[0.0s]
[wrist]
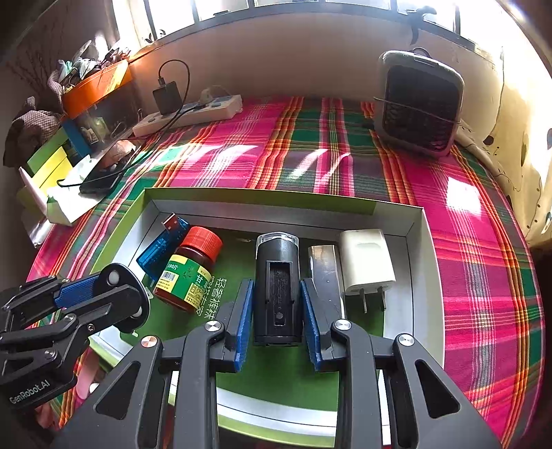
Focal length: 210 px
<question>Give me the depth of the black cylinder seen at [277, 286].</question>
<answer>11.1 cm</answer>
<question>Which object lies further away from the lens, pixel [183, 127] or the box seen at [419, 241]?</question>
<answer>pixel [183, 127]</answer>
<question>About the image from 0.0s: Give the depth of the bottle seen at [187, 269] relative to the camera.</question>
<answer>12.3 cm</answer>
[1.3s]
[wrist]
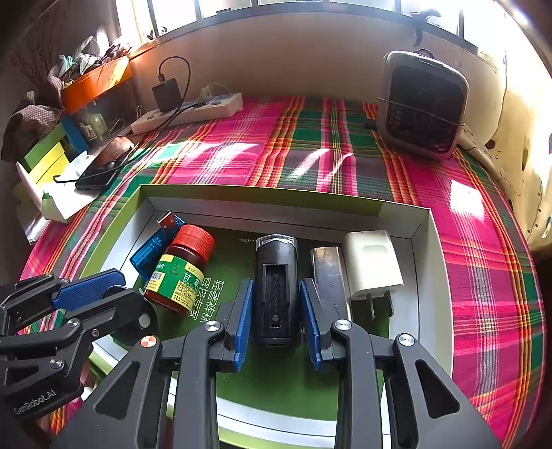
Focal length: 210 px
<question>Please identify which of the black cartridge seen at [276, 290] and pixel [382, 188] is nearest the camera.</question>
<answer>the black cartridge seen at [276, 290]</answer>
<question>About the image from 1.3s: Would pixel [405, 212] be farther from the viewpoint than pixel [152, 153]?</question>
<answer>no</answer>
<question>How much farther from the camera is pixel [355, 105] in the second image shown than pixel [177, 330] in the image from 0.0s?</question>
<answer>20.3 cm</answer>
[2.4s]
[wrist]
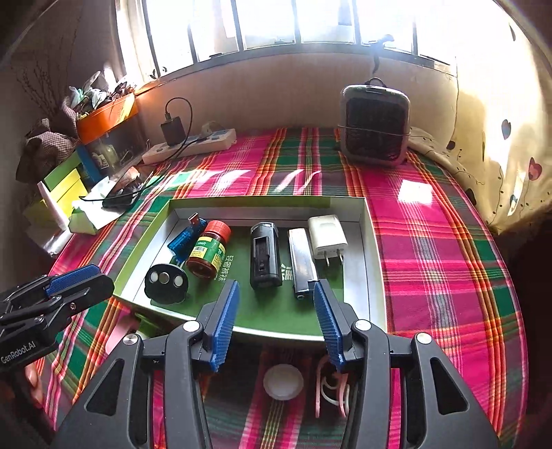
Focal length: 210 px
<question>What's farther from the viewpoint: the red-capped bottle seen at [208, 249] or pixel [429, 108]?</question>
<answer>pixel [429, 108]</answer>
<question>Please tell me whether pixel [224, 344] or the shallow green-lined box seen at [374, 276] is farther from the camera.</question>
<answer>the shallow green-lined box seen at [374, 276]</answer>
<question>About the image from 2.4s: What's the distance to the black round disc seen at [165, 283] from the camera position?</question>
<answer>17.9 cm</answer>
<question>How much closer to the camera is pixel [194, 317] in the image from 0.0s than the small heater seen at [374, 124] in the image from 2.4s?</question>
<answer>13.9 cm</answer>
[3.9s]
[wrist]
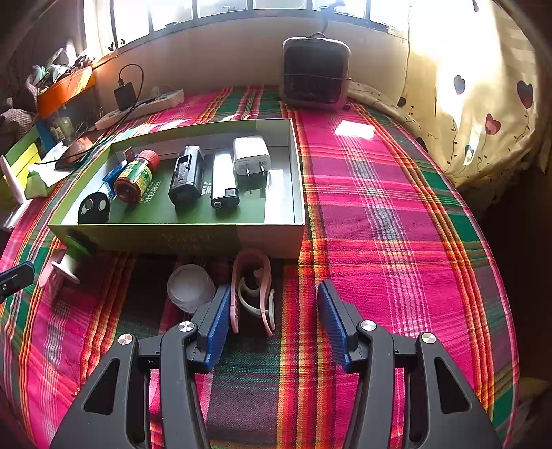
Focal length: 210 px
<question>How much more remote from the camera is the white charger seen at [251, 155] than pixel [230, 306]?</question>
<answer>7.8 cm</answer>
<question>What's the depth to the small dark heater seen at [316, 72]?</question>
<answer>26.4 cm</answer>
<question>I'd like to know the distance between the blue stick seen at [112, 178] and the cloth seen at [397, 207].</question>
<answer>29.1 cm</answer>
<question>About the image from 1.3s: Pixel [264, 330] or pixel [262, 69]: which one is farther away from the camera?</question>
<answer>pixel [262, 69]</answer>
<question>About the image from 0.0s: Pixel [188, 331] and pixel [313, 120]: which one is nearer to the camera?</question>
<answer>pixel [188, 331]</answer>
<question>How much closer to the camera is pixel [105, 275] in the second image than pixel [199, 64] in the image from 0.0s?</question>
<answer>24.5 cm</answer>
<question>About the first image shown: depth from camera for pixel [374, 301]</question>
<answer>12.5 cm</answer>
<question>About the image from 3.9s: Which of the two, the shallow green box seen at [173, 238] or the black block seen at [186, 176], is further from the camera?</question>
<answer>the black block</answer>
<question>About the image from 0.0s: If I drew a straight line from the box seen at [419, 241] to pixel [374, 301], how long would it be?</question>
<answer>5.4 cm</answer>
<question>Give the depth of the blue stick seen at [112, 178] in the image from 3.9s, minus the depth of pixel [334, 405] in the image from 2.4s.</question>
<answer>6.5 cm</answer>
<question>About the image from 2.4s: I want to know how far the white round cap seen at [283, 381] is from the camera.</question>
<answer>11.7 cm</answer>
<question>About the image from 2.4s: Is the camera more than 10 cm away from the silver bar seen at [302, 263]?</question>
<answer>yes</answer>
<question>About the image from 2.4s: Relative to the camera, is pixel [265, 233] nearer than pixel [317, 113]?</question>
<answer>yes</answer>
